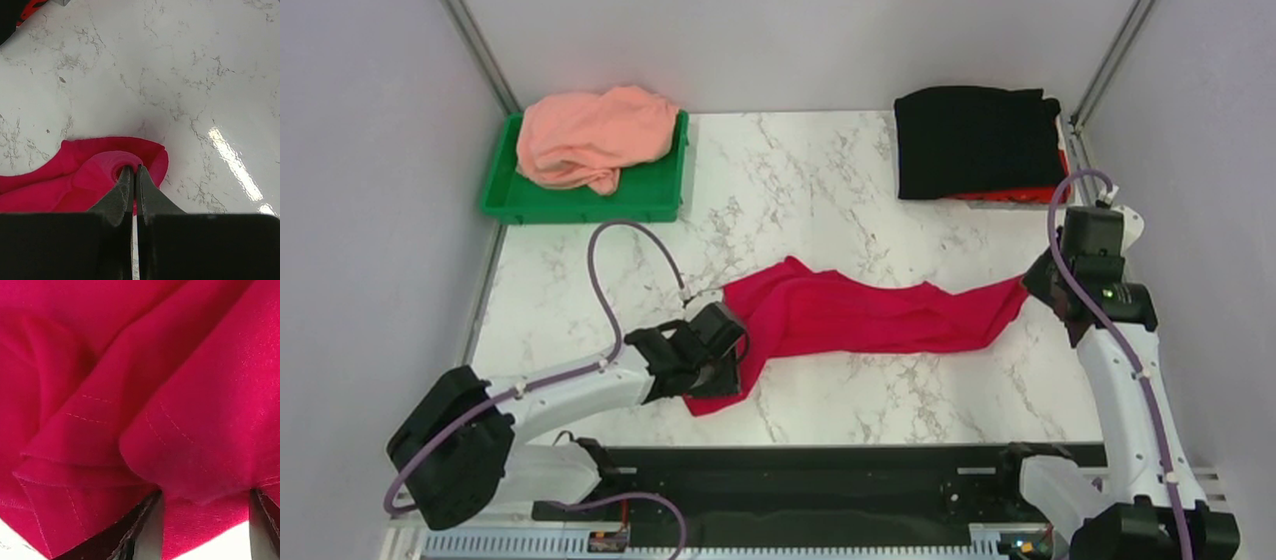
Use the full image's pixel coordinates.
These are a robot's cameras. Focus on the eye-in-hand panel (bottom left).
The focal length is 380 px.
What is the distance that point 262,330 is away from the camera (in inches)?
3.95

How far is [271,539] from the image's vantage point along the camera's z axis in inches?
3.48

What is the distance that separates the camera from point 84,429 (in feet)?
0.41

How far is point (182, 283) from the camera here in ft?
0.38

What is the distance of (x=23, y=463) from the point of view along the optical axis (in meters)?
0.13

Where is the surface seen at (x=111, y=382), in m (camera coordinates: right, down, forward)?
(-0.008, -0.011, 0.121)

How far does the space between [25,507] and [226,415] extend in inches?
3.21

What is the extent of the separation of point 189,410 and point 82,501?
0.05 meters

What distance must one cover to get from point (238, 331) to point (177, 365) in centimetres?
2.3

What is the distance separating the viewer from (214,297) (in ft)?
0.36

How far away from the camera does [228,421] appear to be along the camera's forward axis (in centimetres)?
11.0

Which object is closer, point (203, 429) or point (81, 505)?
point (203, 429)

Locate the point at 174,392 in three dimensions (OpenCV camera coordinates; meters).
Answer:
(0.010, -0.008, 0.114)

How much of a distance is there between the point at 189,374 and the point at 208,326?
1.6 centimetres

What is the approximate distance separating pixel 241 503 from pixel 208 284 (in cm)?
7.9

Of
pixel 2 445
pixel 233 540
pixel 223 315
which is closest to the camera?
pixel 223 315

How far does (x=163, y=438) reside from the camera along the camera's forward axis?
0.12 m

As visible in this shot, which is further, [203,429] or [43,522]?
[43,522]

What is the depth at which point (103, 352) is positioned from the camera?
0.402 feet

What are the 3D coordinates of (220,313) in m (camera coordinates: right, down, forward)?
(0.023, -0.031, 0.111)

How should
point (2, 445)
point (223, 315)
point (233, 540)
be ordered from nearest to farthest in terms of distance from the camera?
point (223, 315) < point (2, 445) < point (233, 540)

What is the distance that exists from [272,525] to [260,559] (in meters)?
0.02
